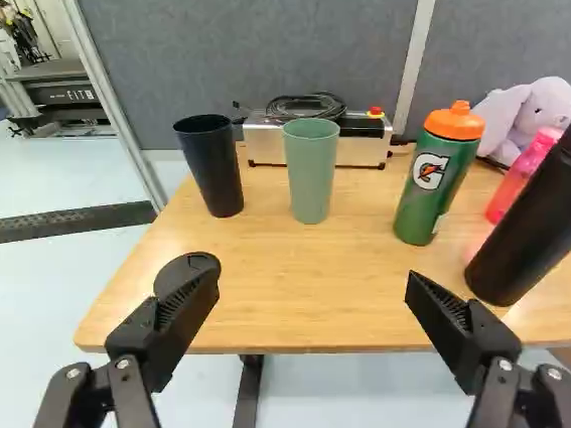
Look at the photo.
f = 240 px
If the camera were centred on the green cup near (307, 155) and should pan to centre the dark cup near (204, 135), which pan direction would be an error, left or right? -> right
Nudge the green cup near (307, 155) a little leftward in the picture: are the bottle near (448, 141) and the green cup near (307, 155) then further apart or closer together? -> further apart
